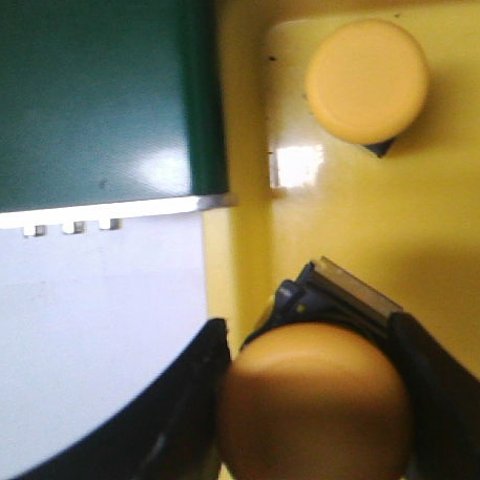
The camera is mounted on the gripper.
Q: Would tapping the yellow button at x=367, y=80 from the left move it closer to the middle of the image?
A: no
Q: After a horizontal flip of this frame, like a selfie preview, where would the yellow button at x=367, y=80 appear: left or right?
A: left
